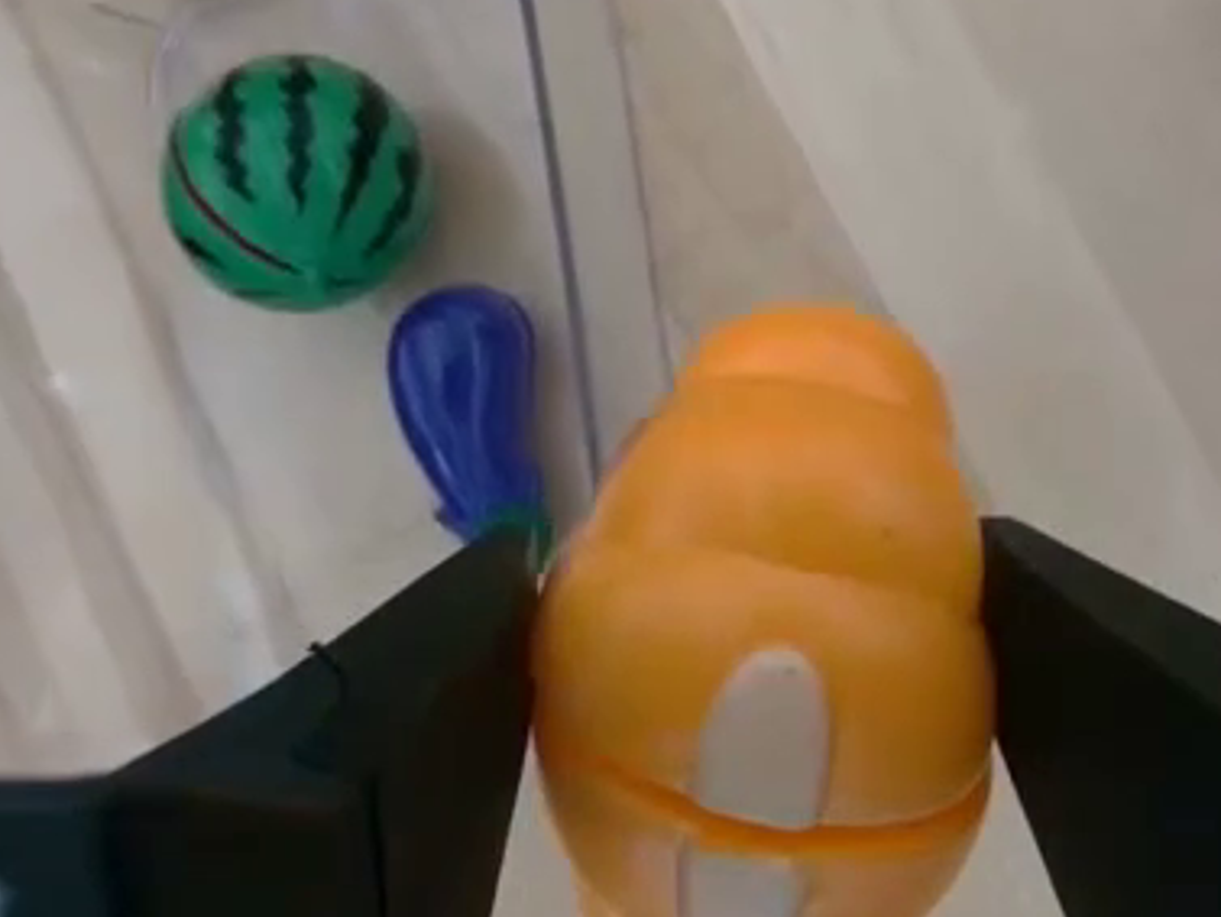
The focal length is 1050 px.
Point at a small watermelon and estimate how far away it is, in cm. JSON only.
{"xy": [299, 173], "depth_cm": 22.8}
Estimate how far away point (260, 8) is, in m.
0.295
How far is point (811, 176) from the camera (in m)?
0.254
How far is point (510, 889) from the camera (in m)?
0.287
